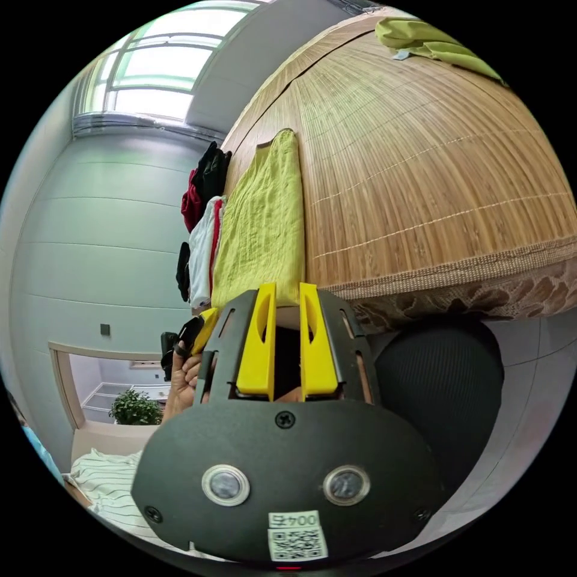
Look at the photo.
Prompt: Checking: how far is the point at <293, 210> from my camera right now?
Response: About 264 millimeters.

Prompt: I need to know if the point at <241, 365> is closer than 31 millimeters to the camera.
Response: No.

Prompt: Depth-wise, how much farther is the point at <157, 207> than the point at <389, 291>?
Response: About 1423 millimeters.

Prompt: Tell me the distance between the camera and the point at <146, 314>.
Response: About 1470 millimeters.

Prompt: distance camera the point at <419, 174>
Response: About 124 millimeters.

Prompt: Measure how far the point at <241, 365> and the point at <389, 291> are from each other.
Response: About 156 millimeters.

